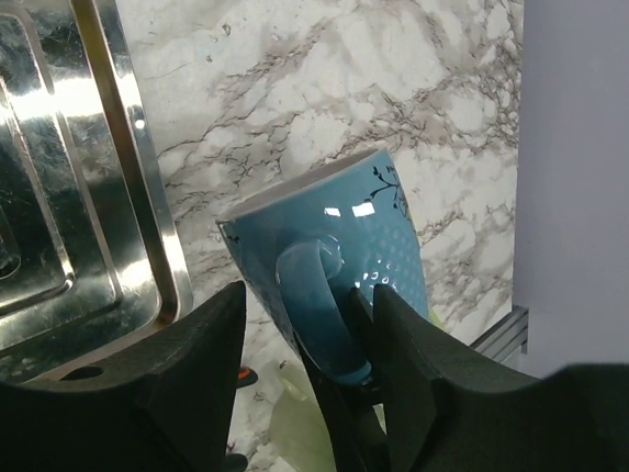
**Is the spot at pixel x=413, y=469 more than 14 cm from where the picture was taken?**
no

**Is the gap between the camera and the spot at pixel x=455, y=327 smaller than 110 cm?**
yes

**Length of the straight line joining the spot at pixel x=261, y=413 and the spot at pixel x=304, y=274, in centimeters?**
about 28.6 cm

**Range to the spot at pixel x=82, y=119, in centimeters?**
about 25.1 cm

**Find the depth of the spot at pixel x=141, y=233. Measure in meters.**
about 0.284 m

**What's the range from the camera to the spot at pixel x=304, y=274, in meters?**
about 0.139 m

